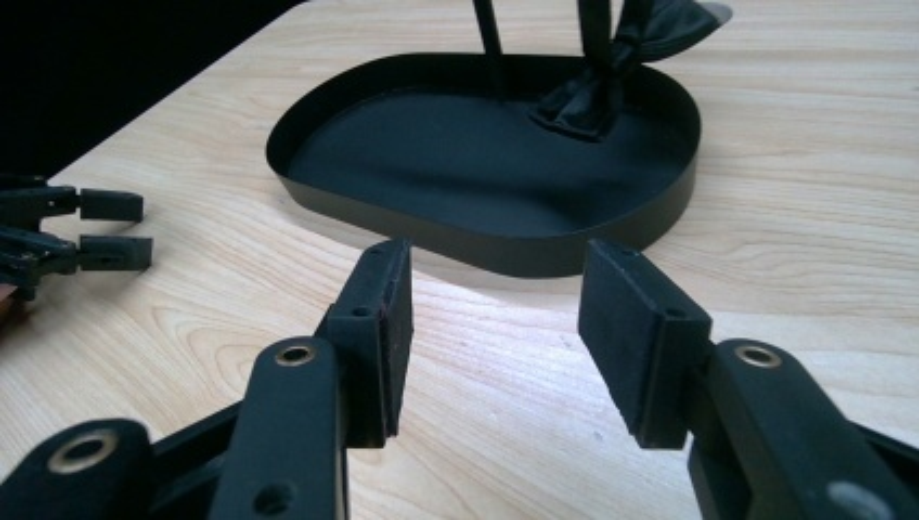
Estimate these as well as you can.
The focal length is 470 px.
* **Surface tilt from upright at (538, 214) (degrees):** 89°
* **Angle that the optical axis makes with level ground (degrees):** 46°
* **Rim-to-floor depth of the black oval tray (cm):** 2.8 cm
